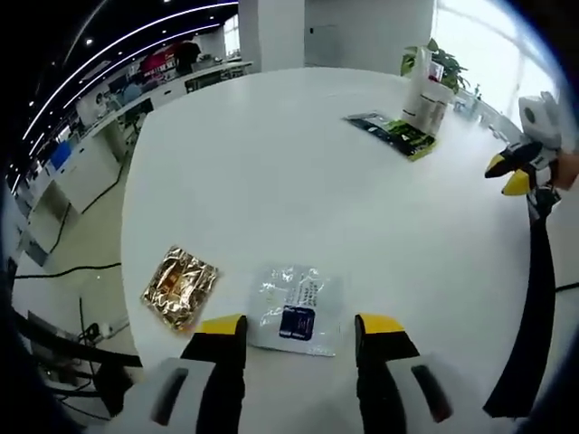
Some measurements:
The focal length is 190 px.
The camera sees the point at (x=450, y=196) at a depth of 19.1cm.
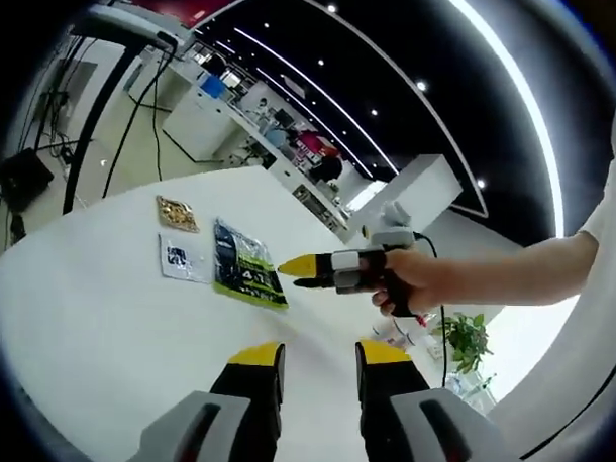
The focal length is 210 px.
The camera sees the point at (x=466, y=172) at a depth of 252.7cm.
